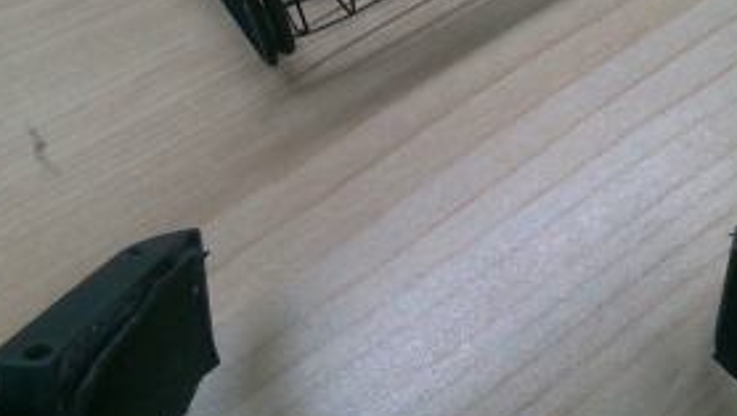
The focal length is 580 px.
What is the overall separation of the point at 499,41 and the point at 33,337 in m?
0.118

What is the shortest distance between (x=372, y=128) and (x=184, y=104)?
0.048 metres

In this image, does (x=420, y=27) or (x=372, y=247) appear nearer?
(x=372, y=247)

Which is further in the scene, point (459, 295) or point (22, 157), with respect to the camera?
point (22, 157)

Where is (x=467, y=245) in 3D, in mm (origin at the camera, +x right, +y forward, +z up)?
(21, 120, -8)

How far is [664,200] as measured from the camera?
4.69 inches

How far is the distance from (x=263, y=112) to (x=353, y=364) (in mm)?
64

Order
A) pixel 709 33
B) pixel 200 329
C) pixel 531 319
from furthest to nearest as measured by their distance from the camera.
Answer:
1. pixel 709 33
2. pixel 531 319
3. pixel 200 329

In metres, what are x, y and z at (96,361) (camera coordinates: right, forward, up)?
(-0.029, 0.063, -0.017)

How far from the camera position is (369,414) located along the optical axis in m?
0.108

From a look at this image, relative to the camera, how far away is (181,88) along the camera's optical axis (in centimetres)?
14.7

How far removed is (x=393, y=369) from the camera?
111 millimetres

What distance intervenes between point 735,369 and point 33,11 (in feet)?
0.619

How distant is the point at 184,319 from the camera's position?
8.3 cm

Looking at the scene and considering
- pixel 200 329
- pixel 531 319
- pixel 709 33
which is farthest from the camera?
pixel 709 33

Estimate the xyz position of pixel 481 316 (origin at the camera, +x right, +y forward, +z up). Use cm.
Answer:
(2.3, 11.3, -2.2)

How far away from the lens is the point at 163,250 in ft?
0.269

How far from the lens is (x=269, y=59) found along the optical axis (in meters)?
0.135

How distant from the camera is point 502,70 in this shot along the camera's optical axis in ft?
0.452

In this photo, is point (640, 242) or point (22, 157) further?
point (22, 157)

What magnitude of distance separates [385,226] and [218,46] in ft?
0.222

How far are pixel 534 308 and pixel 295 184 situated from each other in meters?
0.059

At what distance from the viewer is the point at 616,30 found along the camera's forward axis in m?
0.139
